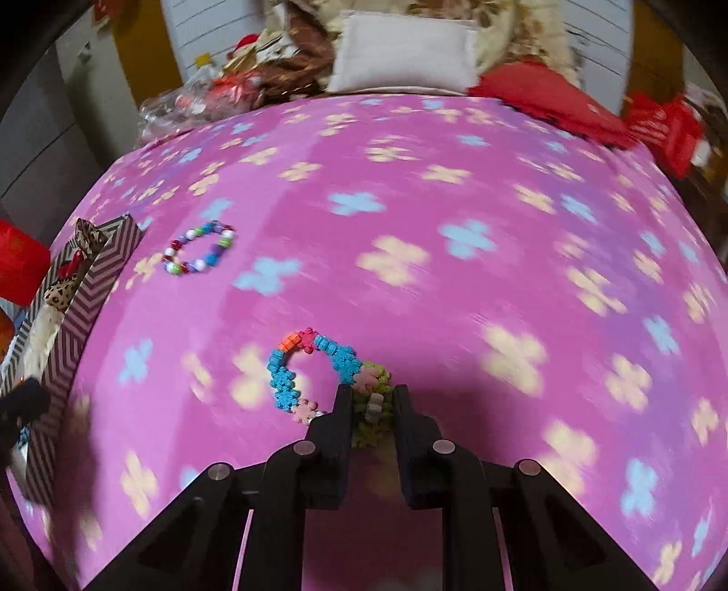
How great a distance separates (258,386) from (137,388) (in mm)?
103

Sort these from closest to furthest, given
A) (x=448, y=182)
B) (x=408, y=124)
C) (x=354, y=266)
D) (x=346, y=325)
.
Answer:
(x=346, y=325) < (x=354, y=266) < (x=448, y=182) < (x=408, y=124)

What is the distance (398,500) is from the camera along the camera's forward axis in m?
0.108

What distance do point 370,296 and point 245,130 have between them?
1.501 ft

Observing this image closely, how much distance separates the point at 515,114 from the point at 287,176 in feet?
1.444

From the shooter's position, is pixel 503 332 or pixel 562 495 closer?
pixel 562 495

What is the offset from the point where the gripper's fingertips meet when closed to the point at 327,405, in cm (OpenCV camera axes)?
(-2.1, 0.5, 0.5)

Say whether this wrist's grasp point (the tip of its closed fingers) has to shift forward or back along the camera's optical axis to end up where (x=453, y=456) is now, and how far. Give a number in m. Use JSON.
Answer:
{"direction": "back", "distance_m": 0.058}

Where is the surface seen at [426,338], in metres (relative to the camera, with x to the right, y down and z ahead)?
(0.032, 0.008, 0.149)

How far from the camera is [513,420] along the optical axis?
12.1cm

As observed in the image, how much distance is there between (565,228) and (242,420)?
280 mm

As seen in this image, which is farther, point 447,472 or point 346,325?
point 346,325

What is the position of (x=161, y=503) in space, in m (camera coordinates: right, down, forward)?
(-0.121, 0.107, 0.105)

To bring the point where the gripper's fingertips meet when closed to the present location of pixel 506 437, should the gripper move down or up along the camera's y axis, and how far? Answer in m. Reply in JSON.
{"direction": "down", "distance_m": 0.020}

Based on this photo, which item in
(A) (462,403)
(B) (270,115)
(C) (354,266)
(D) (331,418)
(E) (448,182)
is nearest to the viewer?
(D) (331,418)

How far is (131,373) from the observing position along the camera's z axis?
0.152 meters

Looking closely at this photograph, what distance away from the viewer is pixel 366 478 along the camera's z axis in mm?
115

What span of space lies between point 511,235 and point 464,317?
89 millimetres

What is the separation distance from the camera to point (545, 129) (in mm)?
328

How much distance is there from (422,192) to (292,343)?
0.165 metres

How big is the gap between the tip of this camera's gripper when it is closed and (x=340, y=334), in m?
0.042

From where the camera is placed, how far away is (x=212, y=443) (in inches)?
4.97

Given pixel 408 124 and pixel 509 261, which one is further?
pixel 408 124

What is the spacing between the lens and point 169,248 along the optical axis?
20.9 cm

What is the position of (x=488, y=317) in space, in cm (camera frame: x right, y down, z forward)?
(7.1, -0.3, 15.2)

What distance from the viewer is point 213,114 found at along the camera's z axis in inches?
21.43

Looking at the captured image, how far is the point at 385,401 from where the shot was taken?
4.92 inches
